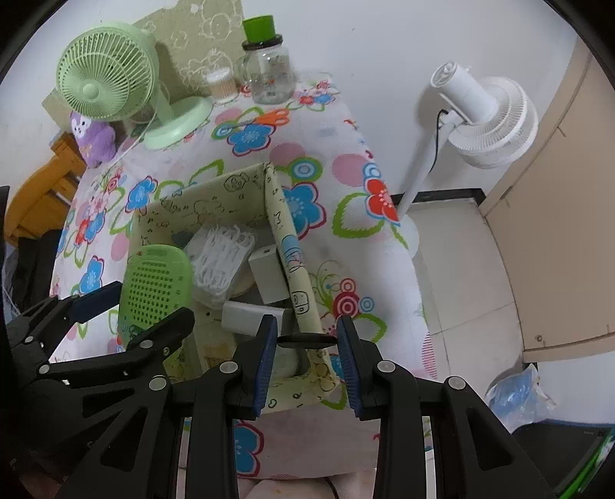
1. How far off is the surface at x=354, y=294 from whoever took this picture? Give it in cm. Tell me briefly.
The surface at x=354, y=294 is at a depth of 24.8 cm.
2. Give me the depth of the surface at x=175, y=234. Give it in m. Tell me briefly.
Looking through the camera, the surface at x=175, y=234 is about 0.239 m away.
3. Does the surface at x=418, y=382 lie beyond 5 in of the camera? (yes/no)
no
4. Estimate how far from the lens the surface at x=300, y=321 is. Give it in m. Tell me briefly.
Looking through the camera, the surface at x=300, y=321 is about 0.151 m away.
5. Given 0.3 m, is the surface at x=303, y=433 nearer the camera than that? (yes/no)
yes
